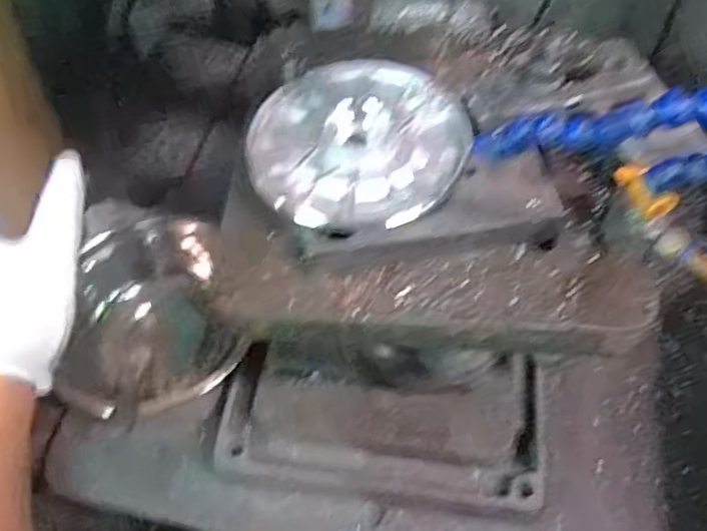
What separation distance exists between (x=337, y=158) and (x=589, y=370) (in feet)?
1.39

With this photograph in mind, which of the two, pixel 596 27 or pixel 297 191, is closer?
pixel 297 191

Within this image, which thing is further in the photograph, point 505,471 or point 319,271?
point 505,471

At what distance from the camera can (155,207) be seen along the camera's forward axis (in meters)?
0.84

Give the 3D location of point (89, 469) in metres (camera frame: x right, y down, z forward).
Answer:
(-0.253, 0.196, 0.632)

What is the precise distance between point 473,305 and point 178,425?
38.3 cm

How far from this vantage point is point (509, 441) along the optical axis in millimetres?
593

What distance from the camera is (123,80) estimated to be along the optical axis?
83.3cm

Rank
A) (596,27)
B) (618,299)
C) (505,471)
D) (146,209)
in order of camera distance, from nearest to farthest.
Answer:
(618,299)
(505,471)
(146,209)
(596,27)

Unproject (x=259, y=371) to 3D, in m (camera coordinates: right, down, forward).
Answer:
(-0.091, 0.102, 0.638)

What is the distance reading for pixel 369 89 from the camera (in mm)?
443

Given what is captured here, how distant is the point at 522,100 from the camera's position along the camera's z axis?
42.2 centimetres

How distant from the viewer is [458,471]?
0.59 metres

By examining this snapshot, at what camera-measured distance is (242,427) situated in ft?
2.04

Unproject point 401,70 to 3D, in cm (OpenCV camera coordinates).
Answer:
(3.2, -13.2, 44.7)

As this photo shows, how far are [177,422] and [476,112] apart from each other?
1.389ft

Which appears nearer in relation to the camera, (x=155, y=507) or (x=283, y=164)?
(x=283, y=164)

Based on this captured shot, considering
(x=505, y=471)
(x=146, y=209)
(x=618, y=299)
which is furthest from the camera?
(x=146, y=209)

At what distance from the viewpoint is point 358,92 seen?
1.460 ft

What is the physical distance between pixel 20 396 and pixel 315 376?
333 mm

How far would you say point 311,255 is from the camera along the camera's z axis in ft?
1.32

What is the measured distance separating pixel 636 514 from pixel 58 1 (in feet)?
2.63

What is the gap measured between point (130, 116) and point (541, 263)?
61.2cm
